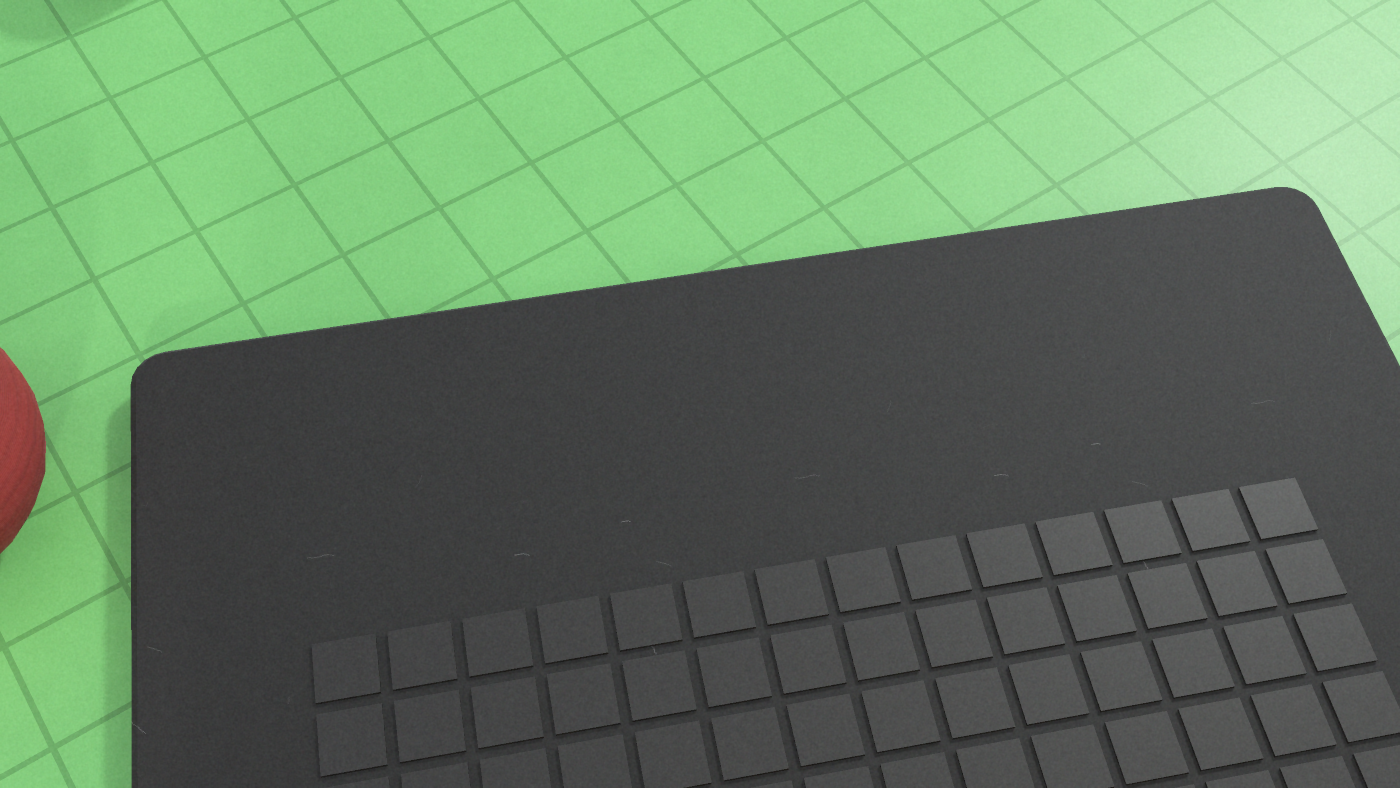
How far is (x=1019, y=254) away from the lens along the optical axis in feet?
1.57

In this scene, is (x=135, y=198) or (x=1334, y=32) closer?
(x=135, y=198)

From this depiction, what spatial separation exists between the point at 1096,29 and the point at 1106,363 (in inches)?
5.75

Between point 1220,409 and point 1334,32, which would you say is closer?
point 1220,409

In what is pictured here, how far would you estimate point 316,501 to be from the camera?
432mm

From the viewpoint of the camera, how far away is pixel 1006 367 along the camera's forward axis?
18.01 inches

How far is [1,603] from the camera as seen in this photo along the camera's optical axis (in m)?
0.43

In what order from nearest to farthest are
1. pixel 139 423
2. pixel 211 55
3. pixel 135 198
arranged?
pixel 139 423, pixel 135 198, pixel 211 55

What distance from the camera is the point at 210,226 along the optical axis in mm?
498

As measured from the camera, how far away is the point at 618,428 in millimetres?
445

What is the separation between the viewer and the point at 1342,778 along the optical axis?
1.285 feet

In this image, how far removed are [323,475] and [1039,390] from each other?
0.650ft

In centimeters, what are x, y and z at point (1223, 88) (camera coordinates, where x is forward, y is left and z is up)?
(53.3, -17.2, 10.0)

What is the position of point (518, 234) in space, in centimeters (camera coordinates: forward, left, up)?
(49.7, 5.6, 4.9)

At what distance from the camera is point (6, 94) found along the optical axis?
52.7 centimetres

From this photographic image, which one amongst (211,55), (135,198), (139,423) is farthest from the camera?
(211,55)

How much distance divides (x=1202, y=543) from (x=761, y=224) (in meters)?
0.16

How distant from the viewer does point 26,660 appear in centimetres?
41.9

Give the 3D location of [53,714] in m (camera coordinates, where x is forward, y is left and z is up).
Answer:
(0.411, 0.164, -0.081)

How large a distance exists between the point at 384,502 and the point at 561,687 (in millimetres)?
72

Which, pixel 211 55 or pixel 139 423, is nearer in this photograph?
pixel 139 423

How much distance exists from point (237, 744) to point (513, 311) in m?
0.14

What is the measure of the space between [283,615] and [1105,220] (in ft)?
0.86
